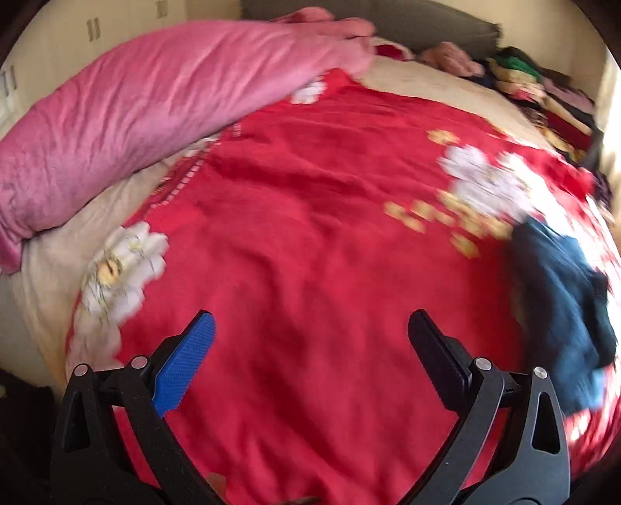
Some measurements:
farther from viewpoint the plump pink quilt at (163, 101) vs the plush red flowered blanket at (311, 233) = plump pink quilt
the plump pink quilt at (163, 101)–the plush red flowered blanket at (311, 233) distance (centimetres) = 28.2
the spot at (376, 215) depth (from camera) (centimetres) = 22.6
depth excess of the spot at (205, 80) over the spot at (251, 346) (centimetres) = 12.5
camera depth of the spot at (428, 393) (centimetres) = 12.8
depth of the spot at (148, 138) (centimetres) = 25.5
